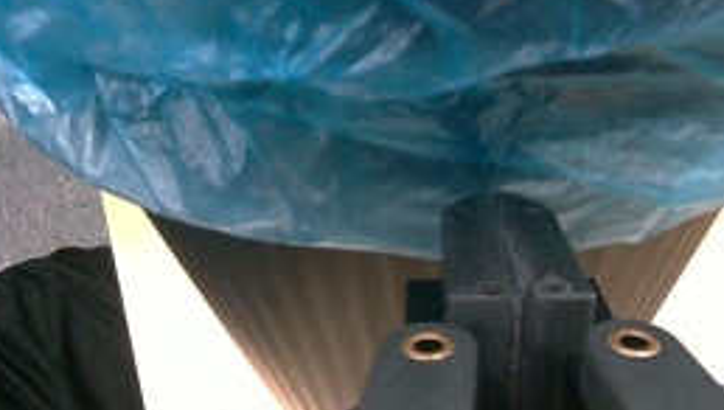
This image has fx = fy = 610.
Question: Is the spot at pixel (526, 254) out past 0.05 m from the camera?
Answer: Yes.

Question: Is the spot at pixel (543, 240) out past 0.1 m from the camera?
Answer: No.

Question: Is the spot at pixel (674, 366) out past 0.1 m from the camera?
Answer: No.

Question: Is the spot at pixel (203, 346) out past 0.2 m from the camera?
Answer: Yes.

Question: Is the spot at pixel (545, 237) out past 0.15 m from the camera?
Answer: No.

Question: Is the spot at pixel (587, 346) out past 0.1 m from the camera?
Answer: No.

